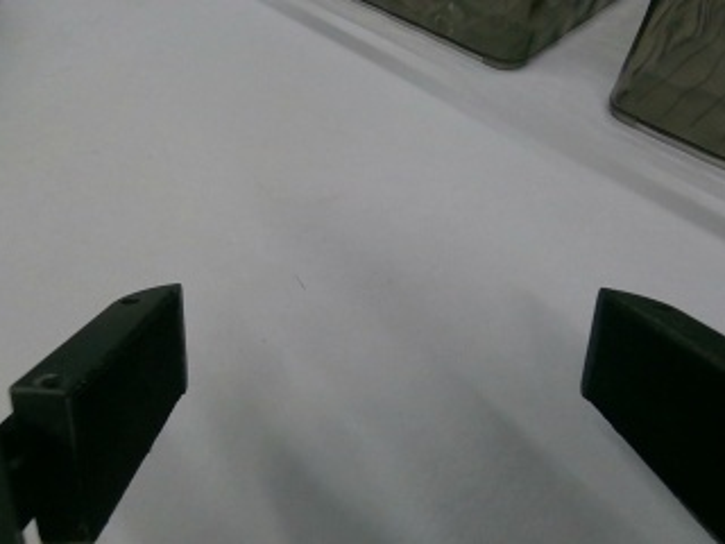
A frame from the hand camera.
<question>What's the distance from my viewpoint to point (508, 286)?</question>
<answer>14.1 centimeters</answer>
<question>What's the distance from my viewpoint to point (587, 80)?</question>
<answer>19.9 centimeters</answer>
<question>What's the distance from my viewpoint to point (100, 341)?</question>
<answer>6.7 centimeters</answer>
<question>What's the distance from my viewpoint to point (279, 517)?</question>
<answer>10.6 centimeters</answer>
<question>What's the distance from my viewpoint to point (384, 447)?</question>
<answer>11.4 centimeters</answer>
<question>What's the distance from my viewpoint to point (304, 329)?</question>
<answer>13.3 centimeters</answer>
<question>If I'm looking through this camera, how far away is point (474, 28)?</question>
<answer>20.1 centimeters</answer>
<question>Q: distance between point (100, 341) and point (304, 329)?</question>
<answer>7.0 centimeters</answer>
